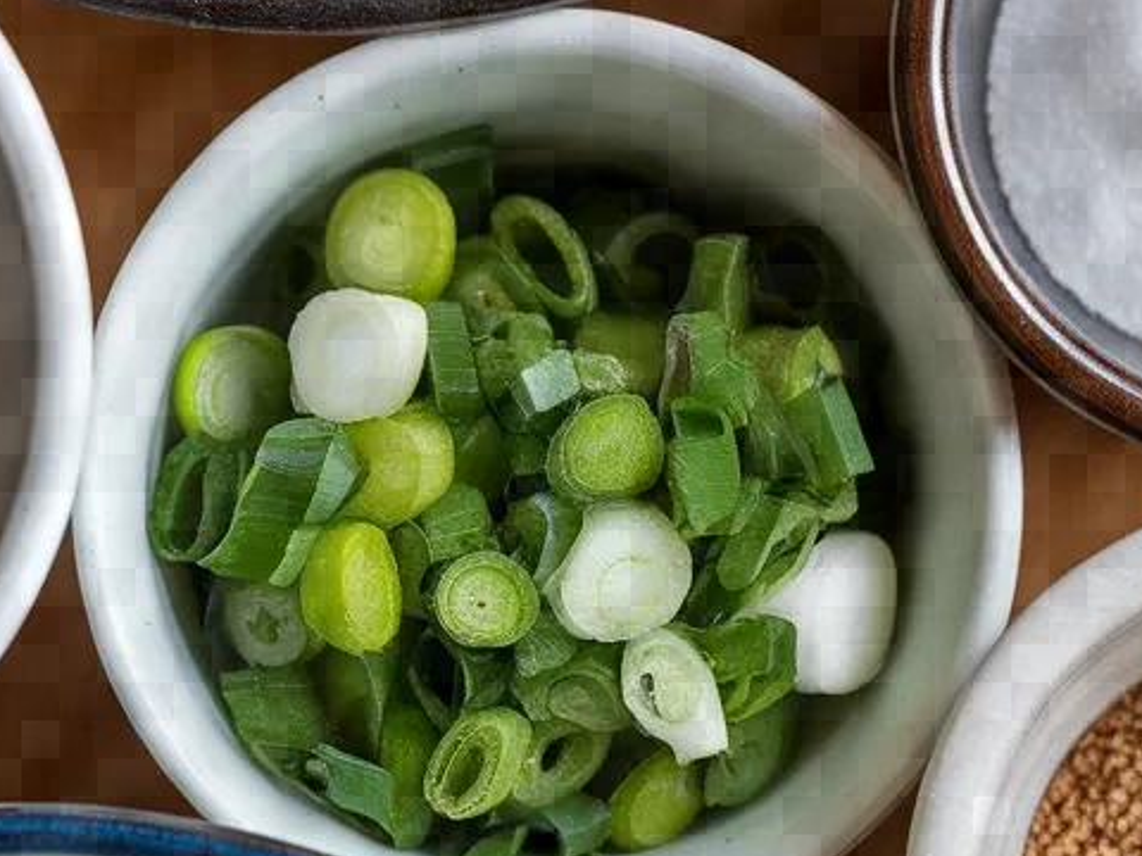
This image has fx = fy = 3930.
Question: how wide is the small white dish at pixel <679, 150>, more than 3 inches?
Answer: Yes

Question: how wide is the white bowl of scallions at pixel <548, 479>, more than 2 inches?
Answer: Yes

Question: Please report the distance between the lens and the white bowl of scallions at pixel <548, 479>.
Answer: 15.8 inches

